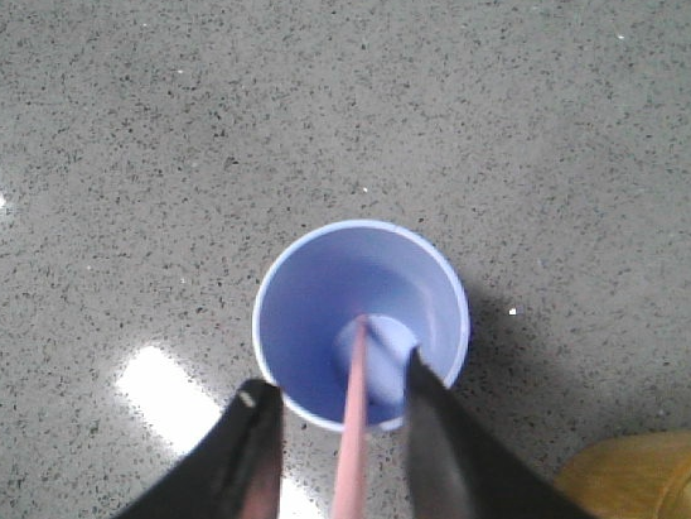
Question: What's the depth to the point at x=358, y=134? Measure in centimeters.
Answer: 36.7 cm

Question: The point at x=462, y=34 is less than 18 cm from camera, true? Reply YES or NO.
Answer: NO

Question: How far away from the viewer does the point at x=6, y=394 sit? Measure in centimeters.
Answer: 33.9 cm

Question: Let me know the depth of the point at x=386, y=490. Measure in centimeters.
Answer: 30.6 cm

